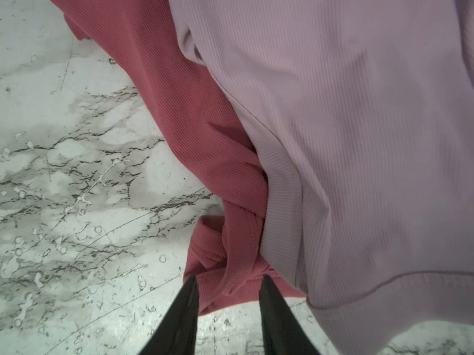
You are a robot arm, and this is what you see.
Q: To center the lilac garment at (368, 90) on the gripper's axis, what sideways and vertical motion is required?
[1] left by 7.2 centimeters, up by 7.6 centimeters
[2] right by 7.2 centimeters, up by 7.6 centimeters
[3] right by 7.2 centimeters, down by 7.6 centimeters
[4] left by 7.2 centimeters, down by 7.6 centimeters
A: 2
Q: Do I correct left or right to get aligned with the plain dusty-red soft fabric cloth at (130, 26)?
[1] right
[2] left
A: 2
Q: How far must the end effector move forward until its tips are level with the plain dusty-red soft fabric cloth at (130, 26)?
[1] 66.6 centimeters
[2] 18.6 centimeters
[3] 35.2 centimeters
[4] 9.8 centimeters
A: 4
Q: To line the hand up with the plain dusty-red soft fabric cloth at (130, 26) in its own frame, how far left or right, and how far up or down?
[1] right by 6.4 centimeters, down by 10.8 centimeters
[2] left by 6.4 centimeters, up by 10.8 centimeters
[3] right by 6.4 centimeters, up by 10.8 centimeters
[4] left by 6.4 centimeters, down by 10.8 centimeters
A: 2
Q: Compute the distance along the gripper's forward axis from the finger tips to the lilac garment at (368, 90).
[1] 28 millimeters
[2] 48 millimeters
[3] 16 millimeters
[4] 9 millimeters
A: 2
